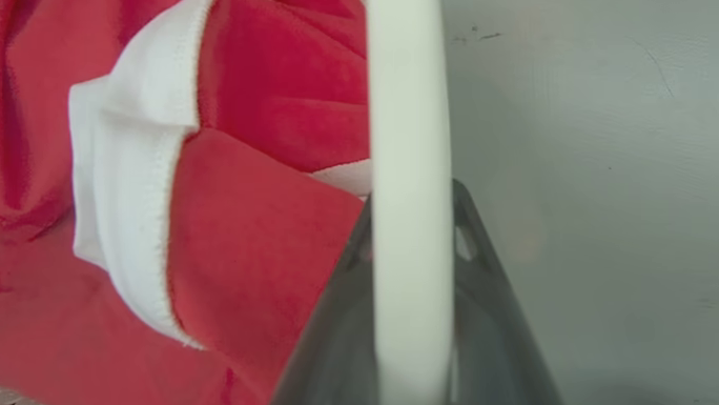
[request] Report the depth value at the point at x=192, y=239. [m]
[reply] 0.126 metres
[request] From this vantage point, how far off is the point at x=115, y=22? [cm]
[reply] 17.7 centimetres
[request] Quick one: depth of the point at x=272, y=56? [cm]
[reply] 16.2 centimetres
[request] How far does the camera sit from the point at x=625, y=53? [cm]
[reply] 31.0 centimetres
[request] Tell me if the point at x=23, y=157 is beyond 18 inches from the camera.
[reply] nope
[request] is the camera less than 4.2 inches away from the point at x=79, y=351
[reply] nope
